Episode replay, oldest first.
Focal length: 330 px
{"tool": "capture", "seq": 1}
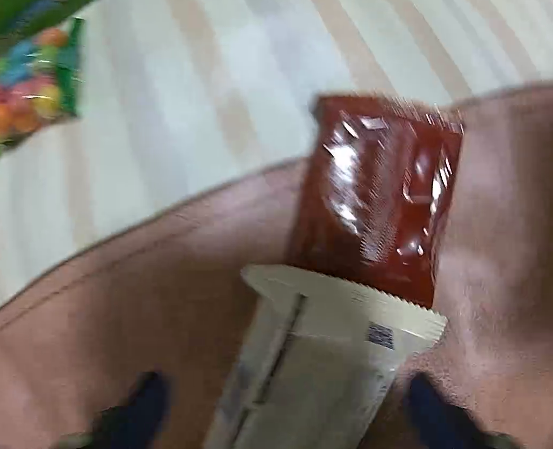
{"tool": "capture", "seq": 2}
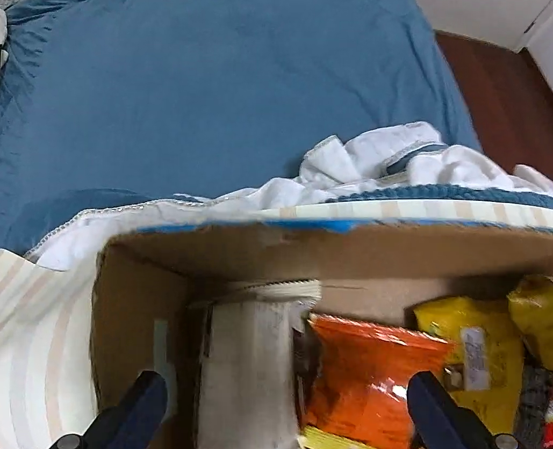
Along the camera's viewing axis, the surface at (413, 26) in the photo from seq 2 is 0.821 meters out.
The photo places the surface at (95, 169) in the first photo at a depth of 0.134 meters.
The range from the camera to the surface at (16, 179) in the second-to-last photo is 0.139 meters.
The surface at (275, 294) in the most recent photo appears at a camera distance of 0.177 meters.
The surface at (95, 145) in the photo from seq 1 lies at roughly 0.136 meters from the camera.
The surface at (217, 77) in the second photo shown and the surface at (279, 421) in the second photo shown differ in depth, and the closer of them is the surface at (279, 421) in the second photo shown.
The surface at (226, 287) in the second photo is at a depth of 0.186 meters.
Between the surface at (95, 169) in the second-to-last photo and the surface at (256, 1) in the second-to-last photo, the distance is 0.115 meters.
